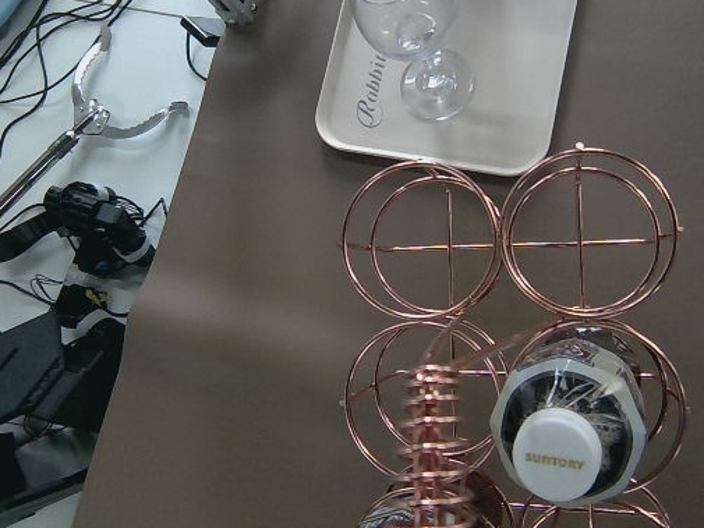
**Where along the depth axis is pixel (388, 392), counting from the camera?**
22.6 inches.

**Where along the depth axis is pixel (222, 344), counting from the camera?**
24.6 inches.

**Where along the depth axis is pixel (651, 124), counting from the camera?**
21.3 inches.

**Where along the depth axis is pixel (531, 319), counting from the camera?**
21.6 inches.

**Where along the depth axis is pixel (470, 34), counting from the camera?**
23.5 inches.

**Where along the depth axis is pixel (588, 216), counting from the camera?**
21.5 inches.

